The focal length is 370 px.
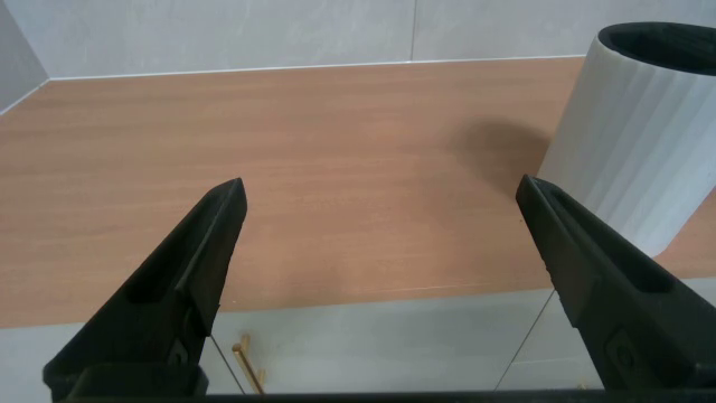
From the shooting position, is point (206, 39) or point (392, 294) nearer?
point (392, 294)

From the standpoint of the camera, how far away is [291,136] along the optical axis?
489mm

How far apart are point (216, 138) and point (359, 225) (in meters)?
0.245

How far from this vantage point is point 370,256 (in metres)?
0.341

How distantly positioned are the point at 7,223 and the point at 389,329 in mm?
413

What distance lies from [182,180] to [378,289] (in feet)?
0.858

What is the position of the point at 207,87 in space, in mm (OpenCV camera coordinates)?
(-244, -189, 592)

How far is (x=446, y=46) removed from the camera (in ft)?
2.363

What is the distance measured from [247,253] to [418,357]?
250mm

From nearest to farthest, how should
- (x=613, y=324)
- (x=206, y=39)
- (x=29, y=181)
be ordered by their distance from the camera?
(x=613, y=324), (x=29, y=181), (x=206, y=39)

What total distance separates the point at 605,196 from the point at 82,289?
489 mm

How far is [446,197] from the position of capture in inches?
15.85

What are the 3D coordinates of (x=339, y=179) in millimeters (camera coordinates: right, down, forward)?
(-20, -28, 422)

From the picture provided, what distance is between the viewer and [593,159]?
32.9 centimetres

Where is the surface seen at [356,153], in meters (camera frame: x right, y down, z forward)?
(-0.001, -0.063, 0.460)

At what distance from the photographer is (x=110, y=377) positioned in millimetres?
61

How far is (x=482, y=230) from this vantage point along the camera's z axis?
0.368 m

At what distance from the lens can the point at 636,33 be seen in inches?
13.39

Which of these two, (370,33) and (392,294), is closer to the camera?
(392,294)

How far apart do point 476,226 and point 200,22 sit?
0.608 metres

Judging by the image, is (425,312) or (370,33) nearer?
(425,312)

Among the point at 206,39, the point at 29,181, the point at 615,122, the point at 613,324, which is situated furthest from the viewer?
the point at 206,39

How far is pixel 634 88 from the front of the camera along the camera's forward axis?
0.288 m
